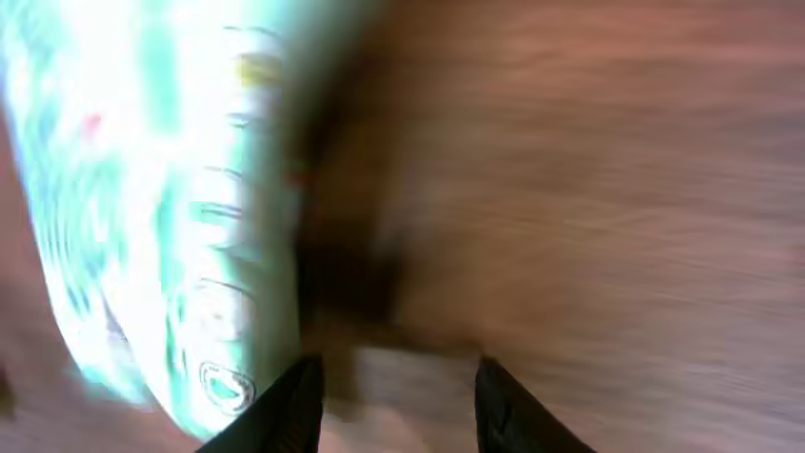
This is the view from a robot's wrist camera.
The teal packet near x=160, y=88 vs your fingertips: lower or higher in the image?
higher
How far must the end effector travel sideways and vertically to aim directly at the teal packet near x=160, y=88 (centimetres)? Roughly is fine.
left by 6 cm, then up by 6 cm
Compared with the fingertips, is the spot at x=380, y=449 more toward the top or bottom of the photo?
bottom
